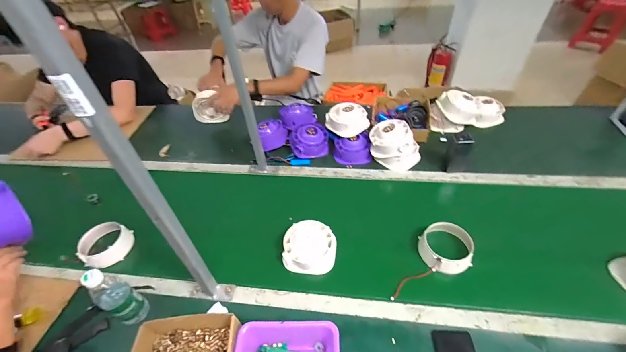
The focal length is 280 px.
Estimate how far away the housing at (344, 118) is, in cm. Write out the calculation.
Edge pixels: (325, 121), (369, 121)
Real span ≈ 16.4 cm
Span in the image = 369 − 325 = 44 px
Depth = focal length × real span ÷ span in the image = 280 × 16.4 ÷ 44 = 104.4 cm
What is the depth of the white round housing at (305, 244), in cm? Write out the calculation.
Edge pixels: (309, 219), (309, 274)
Real span ≈ 14.7 cm
Span in the image = 274 − 219 = 55 px
Depth = focal length × real span ÷ span in the image = 280 × 14.7 ÷ 55 = 74.8 cm
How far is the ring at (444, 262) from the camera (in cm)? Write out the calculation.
Edge pixels: (417, 247), (474, 247)
Real span ≈ 14.7 cm
Span in the image = 474 − 417 = 57 px
Depth = focal length × real span ÷ span in the image = 280 × 14.7 ÷ 57 = 72.2 cm
